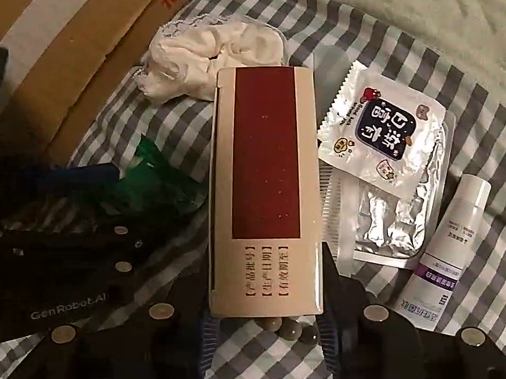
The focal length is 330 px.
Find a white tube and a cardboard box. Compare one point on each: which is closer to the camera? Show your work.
White tube: pixel (424, 296), depth ≈ 13.8 cm
Cardboard box: pixel (263, 198), depth ≈ 9.1 cm
Depths: 9.1 < 13.8
Closer to the camera: cardboard box
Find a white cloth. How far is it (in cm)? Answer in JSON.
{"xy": [183, 62], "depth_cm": 19.0}
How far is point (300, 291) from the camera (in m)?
0.083
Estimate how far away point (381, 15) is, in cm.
19.2
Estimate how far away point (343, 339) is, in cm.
7.0
